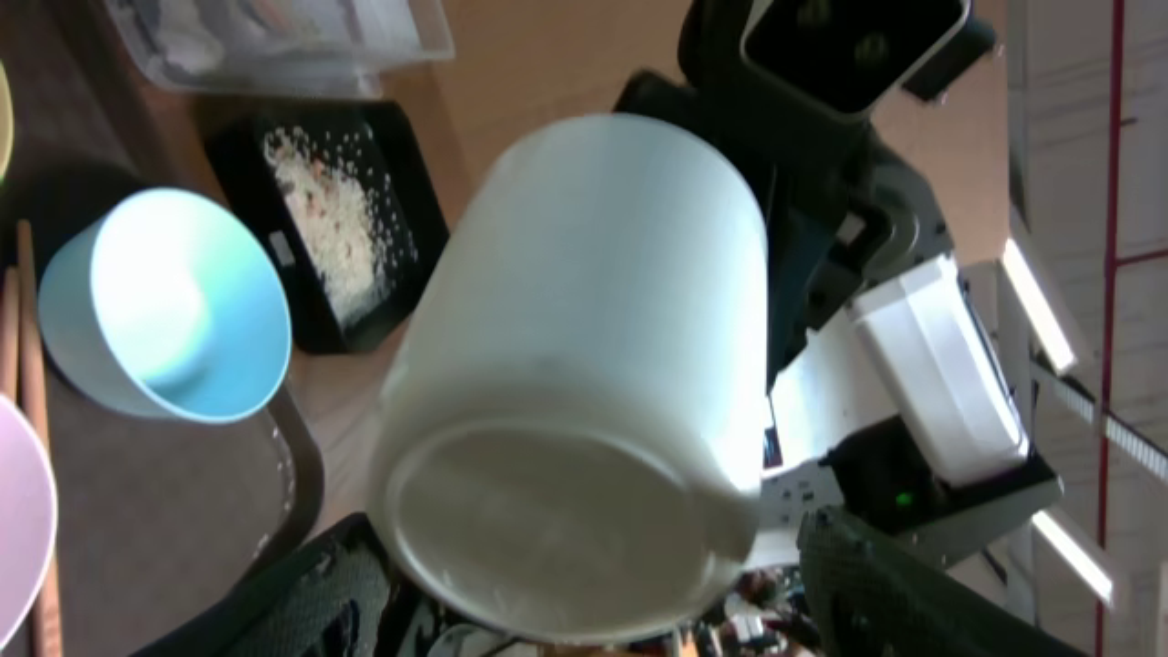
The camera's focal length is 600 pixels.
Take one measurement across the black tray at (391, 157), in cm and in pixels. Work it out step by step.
Real span ≈ 20.6 cm
Edges: (293, 106), (396, 326)
Span in the image = √((396 − 293)² + (326 − 106)²) = 243 px
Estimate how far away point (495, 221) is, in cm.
10.2
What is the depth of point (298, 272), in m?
0.415
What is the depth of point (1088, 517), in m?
3.651
